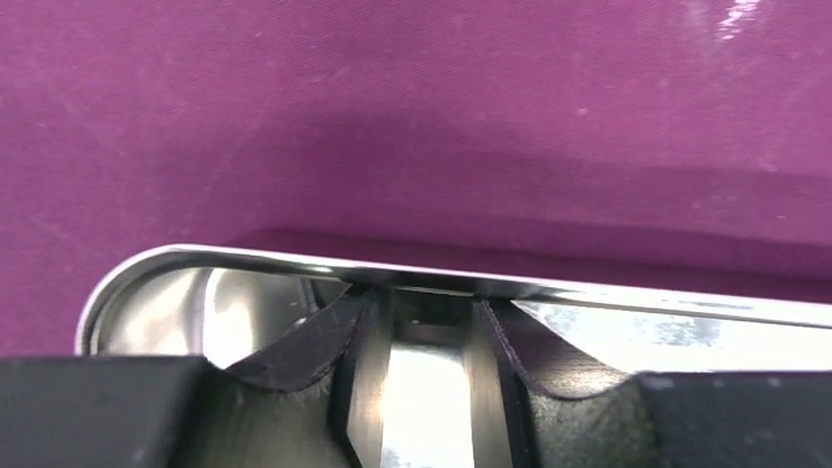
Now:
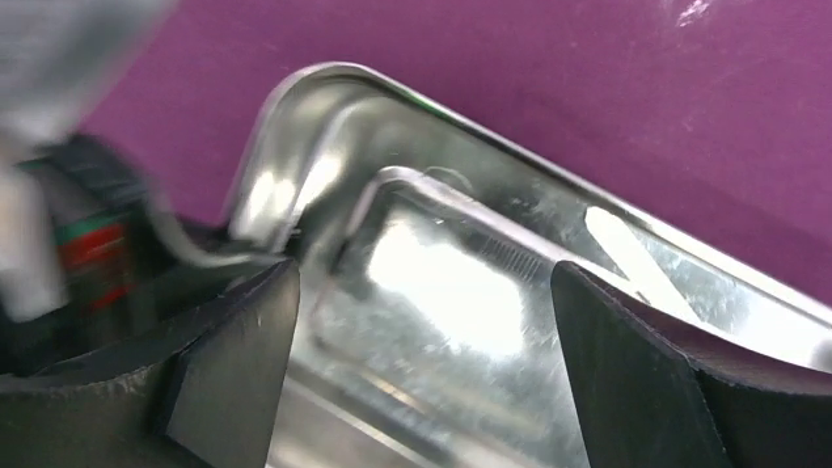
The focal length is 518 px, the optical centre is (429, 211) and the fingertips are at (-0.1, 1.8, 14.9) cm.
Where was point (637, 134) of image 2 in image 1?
[702, 196]
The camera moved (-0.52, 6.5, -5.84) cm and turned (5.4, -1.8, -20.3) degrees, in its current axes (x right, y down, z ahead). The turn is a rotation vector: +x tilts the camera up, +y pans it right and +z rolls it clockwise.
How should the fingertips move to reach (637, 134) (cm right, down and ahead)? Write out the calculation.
In image 1: (702, 196)
Lens distortion: small
With the camera's turn undone = (702, 196) rotated by (-5.4, 1.8, 20.3) degrees = (705, 345)
Shift in y = 345 - 134 = 211 px
Pixels from centre = 345 - 211 = 134 px
Depth = (focal length * move down - pixels from centre * move ahead) / shift = (518 * 6.5 - 134 * (-5.84)) / 211 = (3367 - (-782.56)) / 211 = 4149.56 / 211 = 19.7 cm
Right of the camera = (x - centre x) * depth / focal length = (637 - 429) * 19.7 / 518 = 7.9 cm
Down from the camera = (y - centre y) * depth / focal length = (134 - 211) * 19.7 / 518 = -2.9 cm
From the fingertips = (right, down, depth) - fingertips = (7.9, -2.9, 19.7) - (-0.1, 1.8, 14.9) = (8.0, -4.7, 4.8) cm
Between the fingers? no
